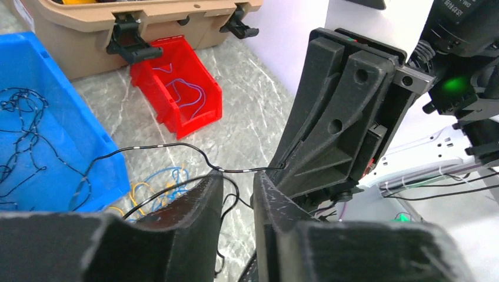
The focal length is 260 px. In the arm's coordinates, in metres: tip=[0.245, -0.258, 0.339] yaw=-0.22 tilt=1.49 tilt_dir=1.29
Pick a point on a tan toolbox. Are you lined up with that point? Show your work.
Tan toolbox: pixel (85, 32)
Going straight down, the gripper lands at: (129, 253)
Offset right in the picture ≈ -0.142 m
Offset up in the picture ≈ 0.224 m
Picture right, in the arm's axes = (cos(yaw), sin(yaw)) = (cos(-0.22), sin(-0.22)) = (0.976, -0.218)
Picture up, in the arm's axes = (-sin(yaw), cos(yaw)) = (0.218, 0.976)
Move = offset right × picture right + offset up × picture up = -0.142 × (0.976, -0.218) + 0.224 × (0.218, 0.976) = (-0.090, 0.250) m
New position = tip + move = (0.245, -0.258) + (-0.090, 0.250) = (0.155, -0.008) m
Distance to move = √((-0.090)² + 0.250²) = 0.266 m
Lined up (within 0.02 m)? 0.266 ≥ 0.02, so no
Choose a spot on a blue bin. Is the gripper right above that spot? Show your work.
Blue bin: pixel (66, 140)
Going straight down, the gripper lands at: (129, 253)
Offset right in the picture ≈ -0.134 m
Offset up in the picture ≈ 0.149 m
Picture right, in the arm's axes = (cos(yaw), sin(yaw)) = (cos(-0.22), sin(-0.22)) = (0.976, -0.218)
Picture up, in the arm's axes = (-sin(yaw), cos(yaw)) = (0.218, 0.976)
Move = offset right × picture right + offset up × picture up = -0.134 × (0.976, -0.218) + 0.149 × (0.218, 0.976) = (-0.098, 0.175) m
New position = tip + move = (0.245, -0.258) + (-0.098, 0.175) = (0.147, -0.083) m
Distance to move = √((-0.098)² + 0.175²) = 0.201 m
Lined up (within 0.02 m)? 0.201 ≥ 0.02, so no
